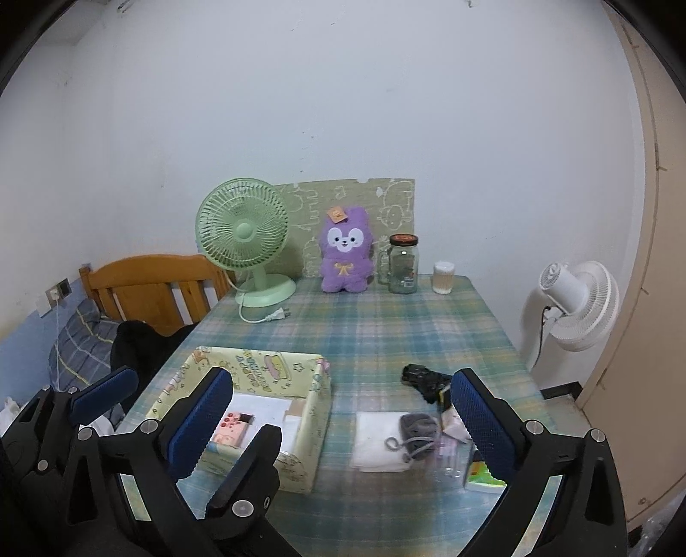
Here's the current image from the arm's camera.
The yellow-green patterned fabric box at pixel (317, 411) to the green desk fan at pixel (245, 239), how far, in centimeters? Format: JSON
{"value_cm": 39.7}
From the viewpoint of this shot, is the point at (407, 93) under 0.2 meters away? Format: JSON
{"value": false}
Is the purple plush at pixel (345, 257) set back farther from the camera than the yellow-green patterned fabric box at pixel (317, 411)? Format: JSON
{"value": true}
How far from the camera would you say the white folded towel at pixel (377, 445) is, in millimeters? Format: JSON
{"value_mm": 278}
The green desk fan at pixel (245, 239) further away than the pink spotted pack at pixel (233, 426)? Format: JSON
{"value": true}
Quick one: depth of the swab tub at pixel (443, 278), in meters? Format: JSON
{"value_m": 0.631}
